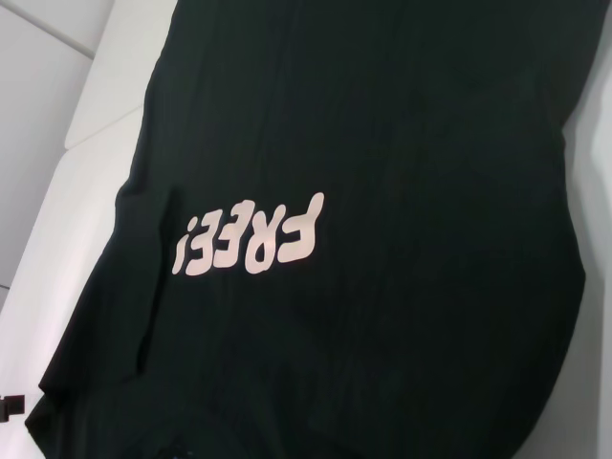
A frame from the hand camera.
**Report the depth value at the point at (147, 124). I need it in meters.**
0.62 meters

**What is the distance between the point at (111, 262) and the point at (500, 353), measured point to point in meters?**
0.40 meters

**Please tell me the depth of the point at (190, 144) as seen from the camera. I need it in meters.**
0.54 meters

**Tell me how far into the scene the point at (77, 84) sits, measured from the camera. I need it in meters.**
0.94 meters

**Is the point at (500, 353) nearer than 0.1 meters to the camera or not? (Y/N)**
N

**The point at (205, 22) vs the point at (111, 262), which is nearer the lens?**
the point at (111, 262)

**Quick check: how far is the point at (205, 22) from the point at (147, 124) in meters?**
0.12 meters

